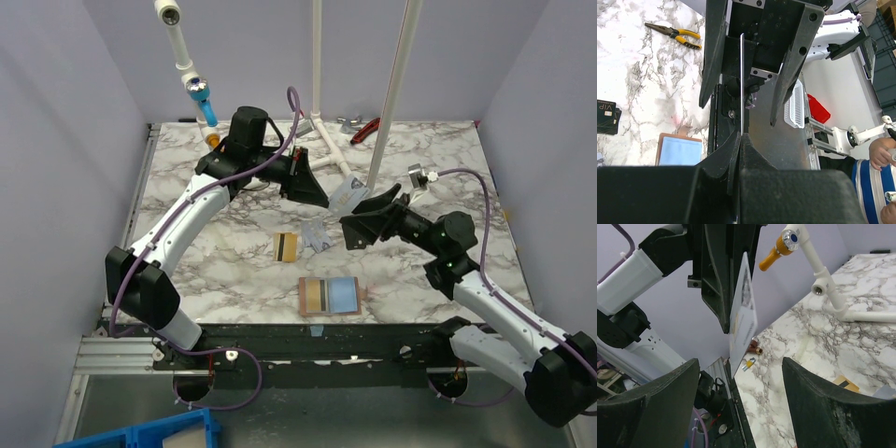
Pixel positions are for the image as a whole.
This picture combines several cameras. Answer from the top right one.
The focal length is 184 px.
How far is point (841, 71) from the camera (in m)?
2.449
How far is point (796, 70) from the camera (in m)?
0.185
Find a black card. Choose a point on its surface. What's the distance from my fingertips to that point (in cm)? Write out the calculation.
Where the fingertips would meet: pixel (739, 137), depth ≈ 14.9 cm
Black card: pixel (608, 117), depth ≈ 35.4 cm
Forward = object depth − fingertip depth = 35.4 − 14.9 = 20.5 cm
Right of the fingertips ≈ -26.7 cm
Down from the fingertips ≈ -1.3 cm
Distance = √(forward² + right² + down²) = √(20.5² + (-26.7)² + (-1.3)²) = 33.7 cm
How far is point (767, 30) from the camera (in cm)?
20.2
